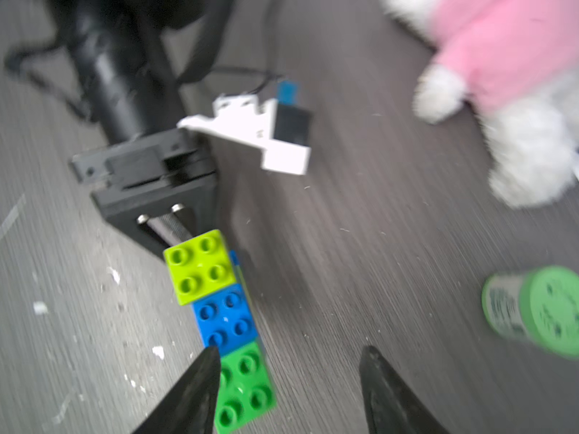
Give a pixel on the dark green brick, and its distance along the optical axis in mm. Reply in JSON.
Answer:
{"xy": [248, 378], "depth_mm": 127}

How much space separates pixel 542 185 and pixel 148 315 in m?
0.399

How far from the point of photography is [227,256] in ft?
0.466

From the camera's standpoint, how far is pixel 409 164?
27.5 cm

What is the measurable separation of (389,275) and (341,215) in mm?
75

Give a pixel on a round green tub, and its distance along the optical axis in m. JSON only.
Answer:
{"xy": [548, 311], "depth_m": 0.200}

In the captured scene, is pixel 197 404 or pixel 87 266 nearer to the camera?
pixel 197 404

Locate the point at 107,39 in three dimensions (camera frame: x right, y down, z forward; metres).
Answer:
(-0.102, -0.093, 0.141)

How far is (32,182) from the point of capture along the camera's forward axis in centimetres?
23.5

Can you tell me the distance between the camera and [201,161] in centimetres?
15.8

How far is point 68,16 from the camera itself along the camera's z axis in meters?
0.138

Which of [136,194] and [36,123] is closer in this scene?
[136,194]

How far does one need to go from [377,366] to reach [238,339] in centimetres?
9.0

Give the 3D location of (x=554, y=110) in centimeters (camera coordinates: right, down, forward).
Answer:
(25.7, -9.6, 22.7)

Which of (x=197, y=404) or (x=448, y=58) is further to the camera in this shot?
(x=448, y=58)

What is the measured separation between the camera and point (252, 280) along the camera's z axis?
0.232m

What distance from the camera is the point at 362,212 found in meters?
0.257

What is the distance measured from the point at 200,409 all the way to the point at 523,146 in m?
0.334

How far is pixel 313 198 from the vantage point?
0.837 feet
